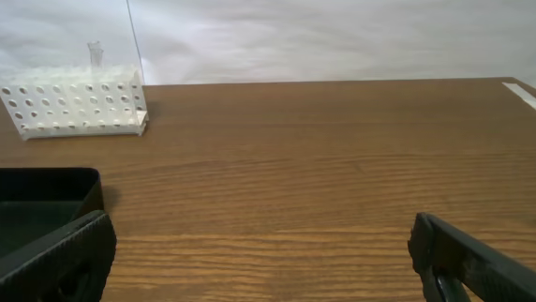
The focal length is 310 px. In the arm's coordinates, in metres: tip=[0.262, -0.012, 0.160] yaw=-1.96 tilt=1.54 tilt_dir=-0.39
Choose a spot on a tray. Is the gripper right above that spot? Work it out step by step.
Tray: at (27, 198)
Spot straight below the gripper: below the image
Gap right in the image ≈ -0.271 m
Gap up in the image ≈ 0.187 m
Image right, in the arm's axes = (cos(yaw), sin(yaw)) = (cos(-1.96), sin(-1.96)) = (-0.379, -0.925)
Image up, in the arm's axes = (-sin(yaw), cos(yaw)) = (0.925, -0.379)
Move = gap right · image right + gap up · image up = -0.271 · (-0.379, -0.925) + 0.187 · (0.925, -0.379) = (0.276, 0.180) m
Target = tip + move = (0.262, -0.012) + (0.276, 0.180) = (0.538, 0.168) m
Distance to move = √(0.276² + 0.180²) = 0.330 m
Lined up (within 0.02 m)? 0.330 ≥ 0.02, so no
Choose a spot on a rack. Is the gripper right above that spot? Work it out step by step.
Rack: at (74, 105)
Spot straight below the gripper: below the image
Gap right in the image ≈ -0.282 m
Gap up in the image ≈ 0.332 m
Image right, in the arm's axes = (cos(yaw), sin(yaw)) = (cos(-1.96), sin(-1.96)) = (-0.379, -0.925)
Image up, in the arm's axes = (-sin(yaw), cos(yaw)) = (0.925, -0.379)
Move = gap right · image right + gap up · image up = -0.282 · (-0.379, -0.925) + 0.332 · (0.925, -0.379) = (0.414, 0.135) m
Target = tip + move = (0.262, -0.012) + (0.414, 0.135) = (0.676, 0.123) m
Distance to move = √(0.414² + 0.135²) = 0.435 m
Lined up (within 0.02 m)? 0.435 ≥ 0.02, so no
